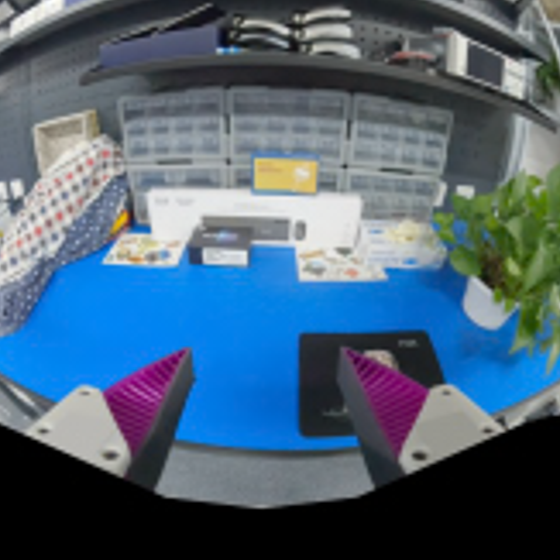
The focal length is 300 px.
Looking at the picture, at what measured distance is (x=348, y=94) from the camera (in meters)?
0.580

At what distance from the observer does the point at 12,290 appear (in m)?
0.492

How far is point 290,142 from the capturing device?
2.203 feet

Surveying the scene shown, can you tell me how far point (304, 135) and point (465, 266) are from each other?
1.536 ft

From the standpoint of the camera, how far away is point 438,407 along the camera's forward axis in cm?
9.1

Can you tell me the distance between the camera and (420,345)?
1.701 ft

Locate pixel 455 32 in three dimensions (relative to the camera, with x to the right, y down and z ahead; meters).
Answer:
(0.390, -0.492, 0.375)

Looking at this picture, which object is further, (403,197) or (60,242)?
(403,197)

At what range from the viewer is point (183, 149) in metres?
0.680

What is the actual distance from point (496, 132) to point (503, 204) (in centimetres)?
47.3

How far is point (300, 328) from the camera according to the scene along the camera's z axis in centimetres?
56.1

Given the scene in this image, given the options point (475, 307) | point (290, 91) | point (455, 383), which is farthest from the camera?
point (290, 91)

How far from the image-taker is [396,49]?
2.012 ft

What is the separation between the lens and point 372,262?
70.7cm

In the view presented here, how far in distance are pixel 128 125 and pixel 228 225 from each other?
1.248 feet

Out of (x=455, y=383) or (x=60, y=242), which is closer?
(x=455, y=383)

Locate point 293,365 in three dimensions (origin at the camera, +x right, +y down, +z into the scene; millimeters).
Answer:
(24, 146, 494)

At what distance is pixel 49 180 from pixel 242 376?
75.8cm

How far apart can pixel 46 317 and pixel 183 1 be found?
90.4cm

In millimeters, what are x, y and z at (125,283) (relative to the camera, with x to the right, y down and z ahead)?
(-354, 17, 630)

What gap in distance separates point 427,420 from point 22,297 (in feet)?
2.482

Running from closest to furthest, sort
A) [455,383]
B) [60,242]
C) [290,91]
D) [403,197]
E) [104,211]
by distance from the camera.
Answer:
1. [455,383]
2. [290,91]
3. [60,242]
4. [104,211]
5. [403,197]

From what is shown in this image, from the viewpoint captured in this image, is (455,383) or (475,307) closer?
(455,383)
